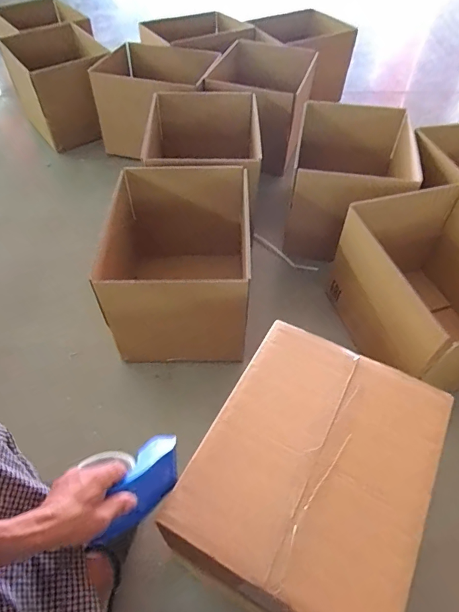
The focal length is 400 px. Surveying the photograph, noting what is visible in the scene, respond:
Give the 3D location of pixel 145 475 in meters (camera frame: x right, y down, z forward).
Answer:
(-0.113, 0.229, 0.542)

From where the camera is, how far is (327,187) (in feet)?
3.59

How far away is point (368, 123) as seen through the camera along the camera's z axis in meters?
1.24

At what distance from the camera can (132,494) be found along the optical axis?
50.4 centimetres

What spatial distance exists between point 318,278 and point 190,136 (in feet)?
2.05

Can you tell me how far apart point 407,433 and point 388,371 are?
105mm

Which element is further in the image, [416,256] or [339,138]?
[339,138]

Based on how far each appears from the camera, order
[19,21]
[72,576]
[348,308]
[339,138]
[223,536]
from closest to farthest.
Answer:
[72,576], [223,536], [348,308], [339,138], [19,21]

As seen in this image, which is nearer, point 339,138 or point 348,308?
point 348,308

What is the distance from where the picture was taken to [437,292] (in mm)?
1134

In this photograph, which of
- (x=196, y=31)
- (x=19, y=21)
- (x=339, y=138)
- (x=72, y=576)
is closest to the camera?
(x=72, y=576)

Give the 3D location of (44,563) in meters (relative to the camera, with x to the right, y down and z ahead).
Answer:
(-0.211, 0.295, 0.457)

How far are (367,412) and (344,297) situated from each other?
1.654ft

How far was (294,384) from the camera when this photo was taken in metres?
0.67

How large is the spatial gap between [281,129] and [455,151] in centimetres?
55.4

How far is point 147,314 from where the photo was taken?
0.87m

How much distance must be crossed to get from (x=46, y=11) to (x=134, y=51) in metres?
0.38

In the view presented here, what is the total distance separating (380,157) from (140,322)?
0.95 metres

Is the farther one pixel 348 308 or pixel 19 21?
pixel 19 21

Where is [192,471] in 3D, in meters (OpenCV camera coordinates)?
(-0.054, 0.240, 0.585)

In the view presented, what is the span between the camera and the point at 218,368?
97.8 cm

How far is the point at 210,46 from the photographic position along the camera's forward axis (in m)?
1.54

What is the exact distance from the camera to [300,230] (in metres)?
1.22
